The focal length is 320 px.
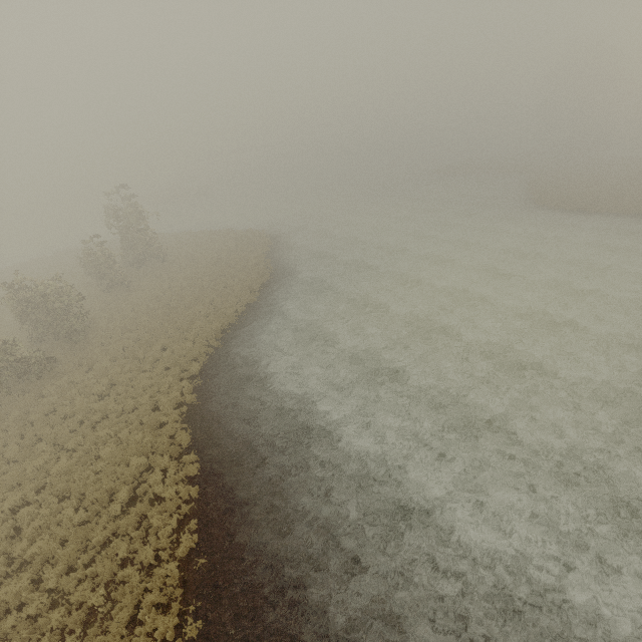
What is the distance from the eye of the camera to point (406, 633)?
8406 mm

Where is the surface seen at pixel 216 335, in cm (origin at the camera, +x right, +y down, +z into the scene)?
(-683, 95, 2091)

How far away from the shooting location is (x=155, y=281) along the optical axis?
3009 centimetres

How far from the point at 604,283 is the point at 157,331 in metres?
32.2

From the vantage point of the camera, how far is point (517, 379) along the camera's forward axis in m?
16.0

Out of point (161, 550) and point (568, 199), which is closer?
point (161, 550)

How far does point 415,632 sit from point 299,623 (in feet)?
10.1

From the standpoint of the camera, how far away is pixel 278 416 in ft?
49.4

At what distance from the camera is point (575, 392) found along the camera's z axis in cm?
1498

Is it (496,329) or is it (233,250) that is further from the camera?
(233,250)

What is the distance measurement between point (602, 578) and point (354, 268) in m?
24.1

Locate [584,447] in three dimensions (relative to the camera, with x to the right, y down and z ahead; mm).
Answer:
(10292, 4960, 12547)

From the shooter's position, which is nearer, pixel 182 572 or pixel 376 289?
pixel 182 572

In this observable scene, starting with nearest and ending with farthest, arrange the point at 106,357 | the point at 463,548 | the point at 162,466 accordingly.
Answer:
the point at 463,548 < the point at 162,466 < the point at 106,357

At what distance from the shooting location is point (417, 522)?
35.1ft

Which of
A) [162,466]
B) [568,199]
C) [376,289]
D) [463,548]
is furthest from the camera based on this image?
[568,199]

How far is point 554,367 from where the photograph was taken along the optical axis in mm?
16547

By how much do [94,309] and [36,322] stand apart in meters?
5.35

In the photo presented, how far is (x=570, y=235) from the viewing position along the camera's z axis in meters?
31.4

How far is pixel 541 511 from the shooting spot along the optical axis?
35.1 ft

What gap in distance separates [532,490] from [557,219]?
34.8m
